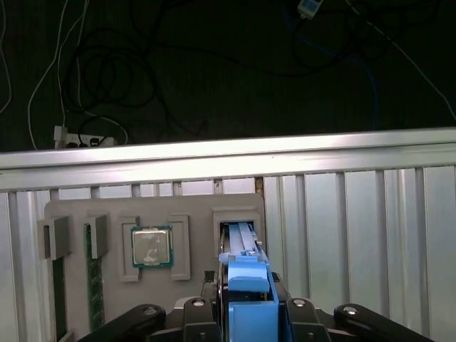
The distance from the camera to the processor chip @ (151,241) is 25.3 centimeters.
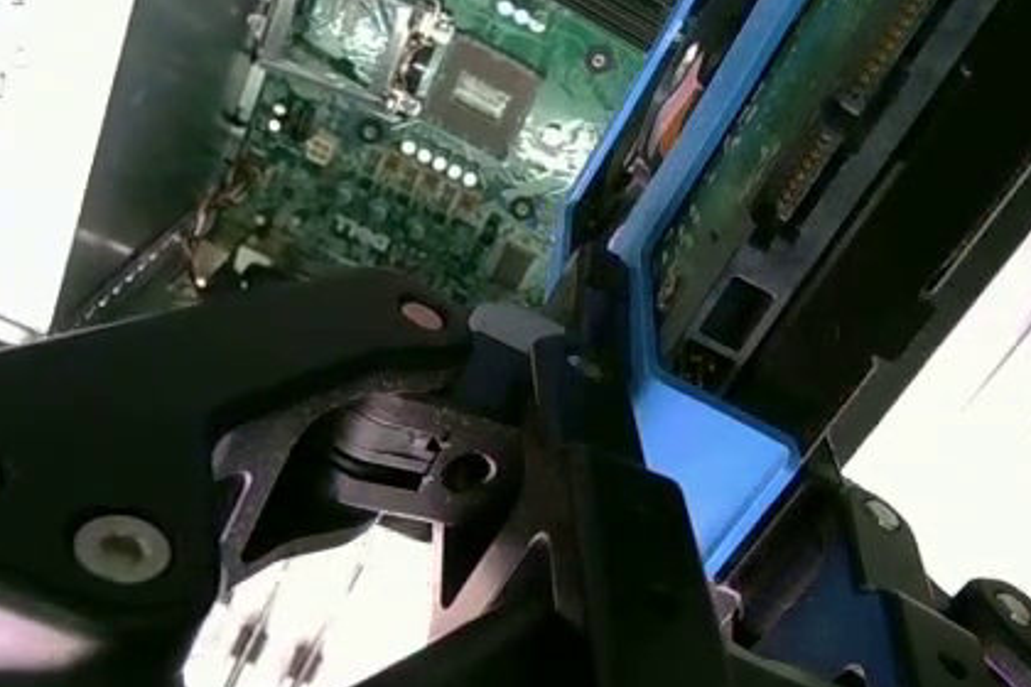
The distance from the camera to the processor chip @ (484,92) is 41.6 centimeters.
